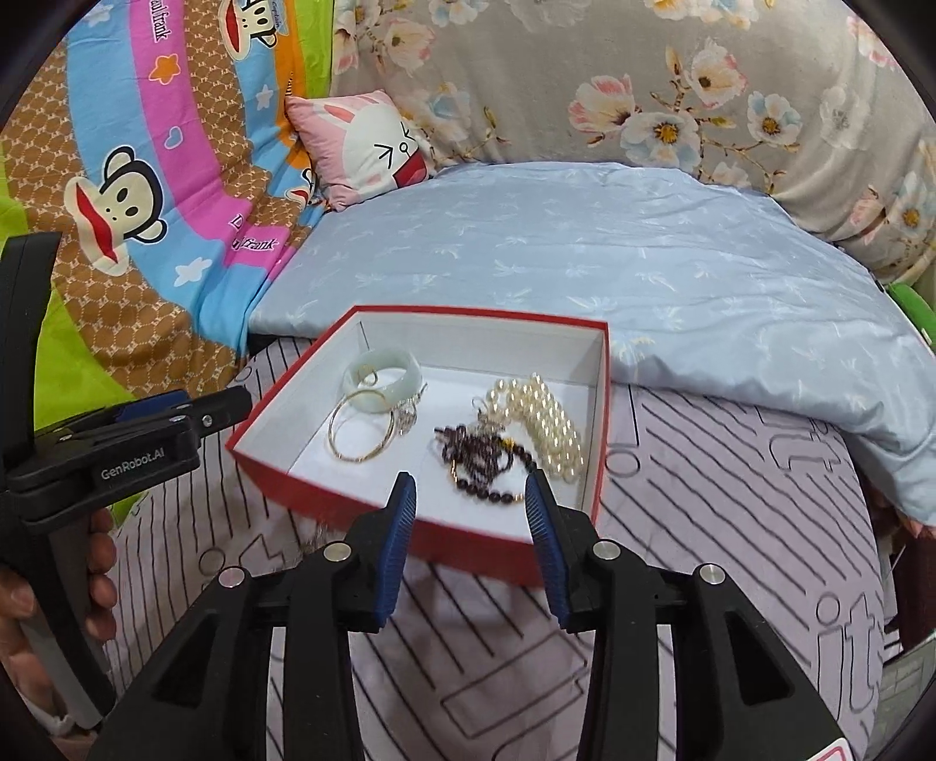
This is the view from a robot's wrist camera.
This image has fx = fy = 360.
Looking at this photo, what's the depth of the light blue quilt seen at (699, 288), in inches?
13.8 inches.
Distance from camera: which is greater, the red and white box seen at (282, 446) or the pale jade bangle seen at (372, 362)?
The pale jade bangle.
